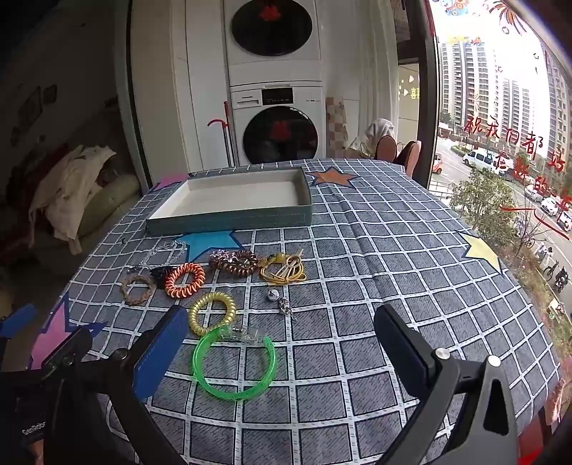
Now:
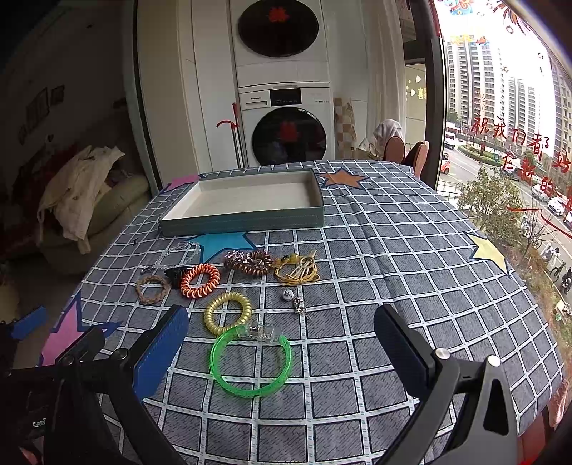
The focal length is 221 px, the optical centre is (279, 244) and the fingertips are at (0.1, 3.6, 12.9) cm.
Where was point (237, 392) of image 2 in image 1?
[220, 395]
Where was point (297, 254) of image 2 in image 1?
[283, 253]
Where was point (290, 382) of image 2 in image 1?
[274, 385]
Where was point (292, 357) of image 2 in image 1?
[277, 360]
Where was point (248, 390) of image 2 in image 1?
[231, 393]
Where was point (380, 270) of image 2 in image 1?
[369, 269]
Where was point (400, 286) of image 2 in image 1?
[390, 285]
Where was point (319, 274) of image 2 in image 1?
[305, 274]
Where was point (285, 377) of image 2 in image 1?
[269, 379]
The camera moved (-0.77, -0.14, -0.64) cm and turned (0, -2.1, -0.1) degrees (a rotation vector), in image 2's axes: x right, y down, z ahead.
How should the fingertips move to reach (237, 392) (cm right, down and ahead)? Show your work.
In image 1: (220, 395)
Lens distortion: too large to triangulate
Depth ~ 14.9 cm
Right of the camera ~ -3.4 cm
Down from the camera ~ 12.2 cm
From the fingertips = (right, down, depth) - fingertips = (-3.4, 12.2, 14.9) - (0.1, 3.6, 12.9) = (-3.5, 8.6, 2.0) cm
Between the fingers? no
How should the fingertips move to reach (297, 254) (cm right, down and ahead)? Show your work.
In image 1: (283, 253)
Lens distortion: small
Corrected for the turn = (283, 253) rotated by (0, 2.1, 0.1) degrees = (291, 253)
Shift in x = 291 - 297 = -6 px, too small to triangulate
Depth ~ 28.7 cm
Right of the camera = (x - centre x) * depth / focal length = (297 - 279) * 28.7 / 221 = 2.3 cm
Down from the camera = (y - centre y) * depth / focal length = (254 - 244) * 28.7 / 221 = 1.3 cm
From the fingertips = (right, down, depth) - fingertips = (2.3, 1.3, 28.7) - (0.1, 3.6, 12.9) = (2.2, -2.3, 15.8) cm
Between the fingers? no
